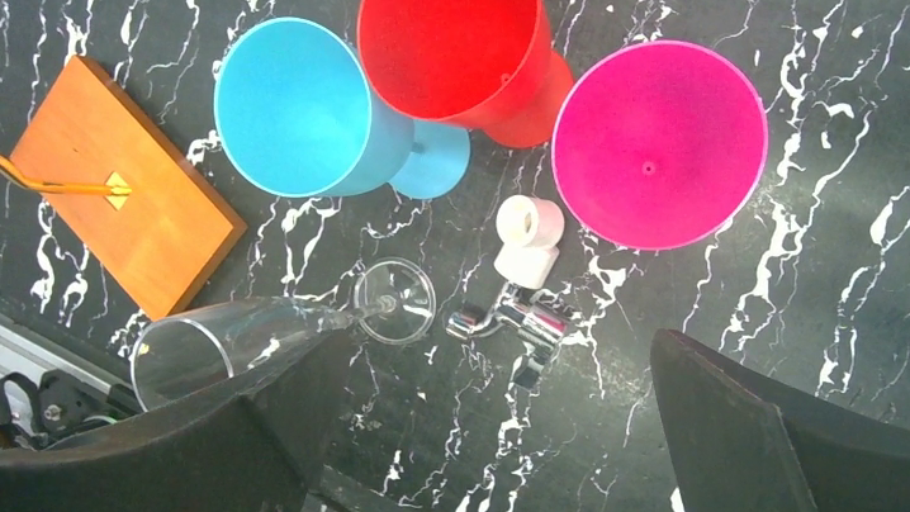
For someone opposite the camera, to bring the red cup near <465, 67> closer to the blue cup near <316, 142>, should I say move it to your right or left? -> Right
From the camera's view, which side of the blue cup near <316, 142> should you push, right or left, to slide it toward the red cup near <465, 67>? -> Left
Which side of the pink bowl near <659, 133> would you tap to send it away from the middle of the picture, left or right? -> Left
